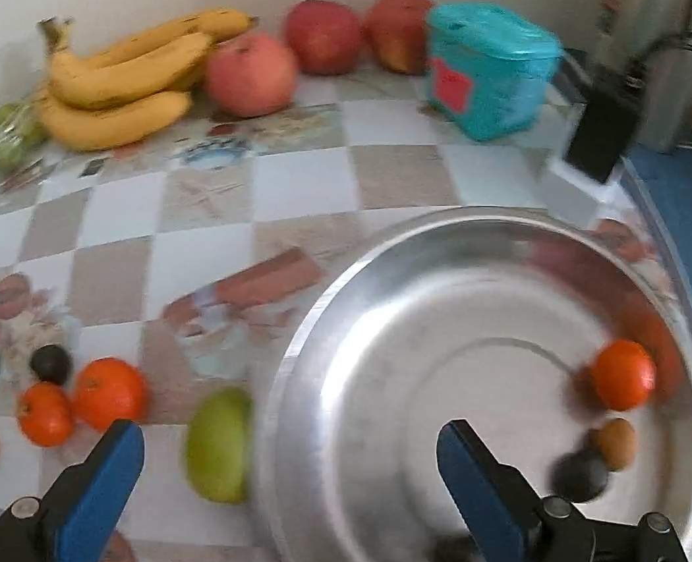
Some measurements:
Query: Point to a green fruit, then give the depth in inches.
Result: <219, 445>, 6 inches
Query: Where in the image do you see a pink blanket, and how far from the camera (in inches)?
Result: Not found.
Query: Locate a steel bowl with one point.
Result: <356, 284>
